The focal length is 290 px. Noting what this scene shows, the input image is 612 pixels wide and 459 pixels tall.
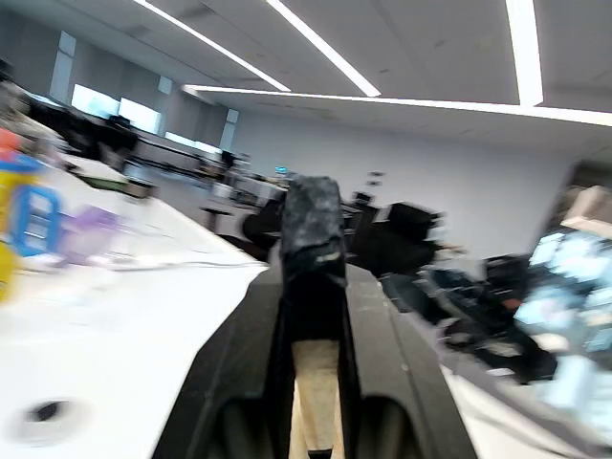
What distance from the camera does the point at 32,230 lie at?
1.269 feet

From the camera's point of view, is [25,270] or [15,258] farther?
[25,270]

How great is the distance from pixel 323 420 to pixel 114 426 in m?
0.33

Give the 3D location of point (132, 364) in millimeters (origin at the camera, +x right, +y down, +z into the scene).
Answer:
(-238, 152, 384)

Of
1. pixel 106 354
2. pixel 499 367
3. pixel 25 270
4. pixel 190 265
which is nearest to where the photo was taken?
pixel 499 367

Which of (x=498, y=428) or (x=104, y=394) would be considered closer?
(x=104, y=394)

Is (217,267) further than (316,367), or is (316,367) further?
(217,267)

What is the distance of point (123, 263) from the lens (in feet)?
2.12

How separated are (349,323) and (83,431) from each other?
357mm

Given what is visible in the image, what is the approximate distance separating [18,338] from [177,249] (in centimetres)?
48.9

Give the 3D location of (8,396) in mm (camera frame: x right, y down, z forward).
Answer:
(-309, 149, 286)

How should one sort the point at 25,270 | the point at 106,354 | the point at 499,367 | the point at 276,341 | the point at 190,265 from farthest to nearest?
the point at 190,265 → the point at 25,270 → the point at 106,354 → the point at 499,367 → the point at 276,341

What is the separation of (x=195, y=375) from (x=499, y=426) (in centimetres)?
64.9

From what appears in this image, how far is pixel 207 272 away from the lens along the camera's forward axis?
0.76 meters

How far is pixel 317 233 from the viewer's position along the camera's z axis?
0.07 meters

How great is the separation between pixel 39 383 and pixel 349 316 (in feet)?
1.37

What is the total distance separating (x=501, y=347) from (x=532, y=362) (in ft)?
0.08

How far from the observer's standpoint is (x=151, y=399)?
0.34m

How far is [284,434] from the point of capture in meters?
0.06

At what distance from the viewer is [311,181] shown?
0.255ft

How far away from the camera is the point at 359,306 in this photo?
6.9cm

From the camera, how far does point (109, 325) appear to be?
17.47 inches

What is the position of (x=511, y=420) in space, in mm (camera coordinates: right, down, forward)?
(374, 321, 544)
